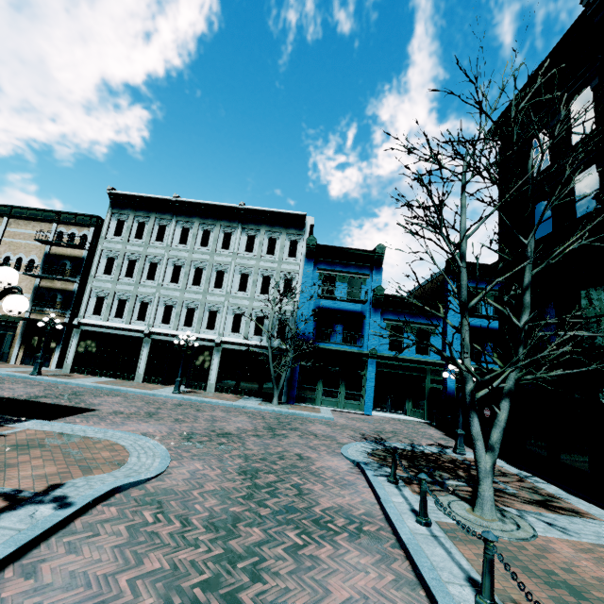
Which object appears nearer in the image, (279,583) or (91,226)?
(279,583)

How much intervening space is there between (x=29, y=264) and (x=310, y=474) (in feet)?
84.6

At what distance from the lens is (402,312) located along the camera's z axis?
828 inches

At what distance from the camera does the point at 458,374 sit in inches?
488

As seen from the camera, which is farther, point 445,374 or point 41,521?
point 445,374

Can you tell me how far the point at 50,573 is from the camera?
3.64 meters

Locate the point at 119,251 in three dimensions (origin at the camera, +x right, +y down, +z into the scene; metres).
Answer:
(-13.49, -3.73, 22.31)

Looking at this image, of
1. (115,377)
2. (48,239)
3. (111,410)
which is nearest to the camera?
(111,410)

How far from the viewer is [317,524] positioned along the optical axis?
18.2 feet

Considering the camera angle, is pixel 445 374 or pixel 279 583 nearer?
pixel 279 583

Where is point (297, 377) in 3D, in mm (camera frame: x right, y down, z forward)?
(-280, 4942, 19891)

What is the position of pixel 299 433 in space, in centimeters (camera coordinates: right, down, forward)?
(-10, 540, 1238)

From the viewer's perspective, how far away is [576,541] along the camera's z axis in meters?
5.94

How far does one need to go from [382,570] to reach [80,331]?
23658 mm

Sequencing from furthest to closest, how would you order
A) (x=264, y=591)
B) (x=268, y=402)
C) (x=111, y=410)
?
(x=268, y=402) → (x=111, y=410) → (x=264, y=591)

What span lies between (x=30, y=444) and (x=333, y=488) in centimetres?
735

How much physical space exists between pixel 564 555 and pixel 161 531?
22.8 ft

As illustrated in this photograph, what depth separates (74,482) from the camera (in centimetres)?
561

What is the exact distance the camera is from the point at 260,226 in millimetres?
22594

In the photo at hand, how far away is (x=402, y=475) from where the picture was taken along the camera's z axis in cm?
844

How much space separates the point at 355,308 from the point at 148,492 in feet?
55.6

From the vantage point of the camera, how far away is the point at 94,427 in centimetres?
969

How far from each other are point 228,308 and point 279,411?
28.0 feet
